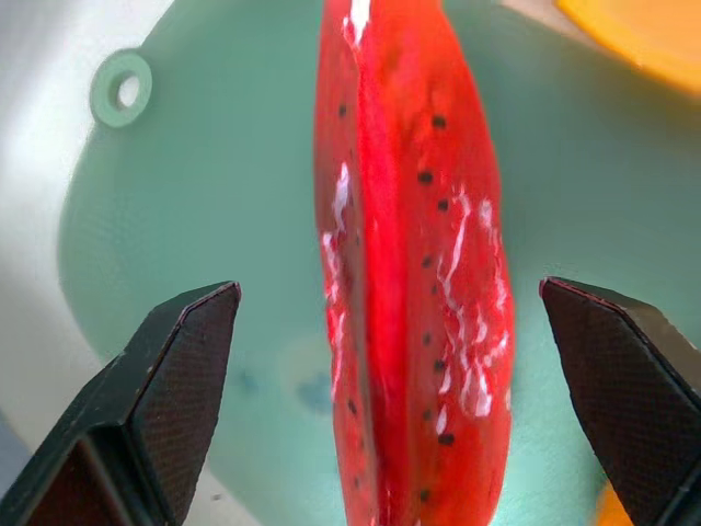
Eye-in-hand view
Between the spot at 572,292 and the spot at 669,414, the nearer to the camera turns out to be the spot at 669,414.
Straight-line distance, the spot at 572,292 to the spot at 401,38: 6.0 cm.
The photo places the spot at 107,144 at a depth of 20.2 cm.
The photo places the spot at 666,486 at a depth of 6.2 cm.
